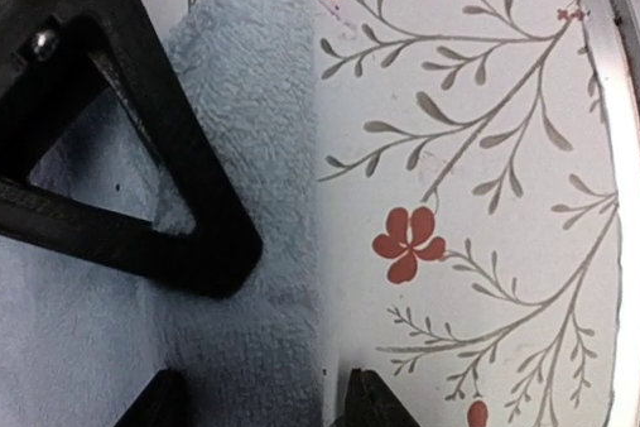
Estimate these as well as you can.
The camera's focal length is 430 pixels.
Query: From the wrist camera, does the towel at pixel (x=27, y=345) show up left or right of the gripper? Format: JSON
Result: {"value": "left"}
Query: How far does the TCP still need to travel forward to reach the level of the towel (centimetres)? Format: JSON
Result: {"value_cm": 3.2}
